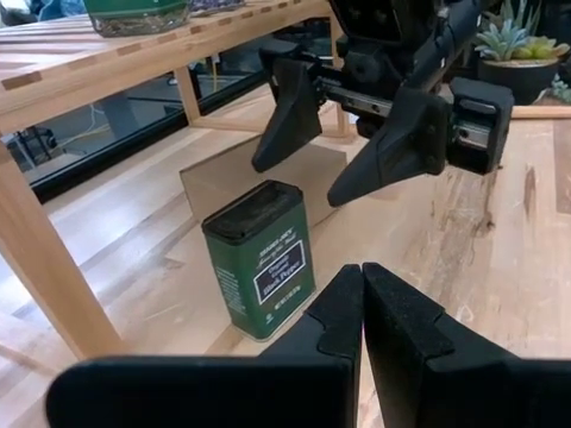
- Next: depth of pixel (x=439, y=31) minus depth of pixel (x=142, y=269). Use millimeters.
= -72
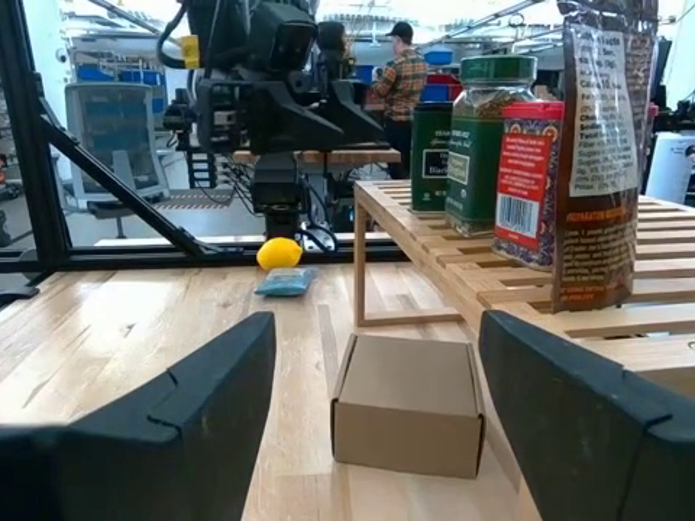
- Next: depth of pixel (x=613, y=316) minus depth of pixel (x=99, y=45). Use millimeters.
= -3520
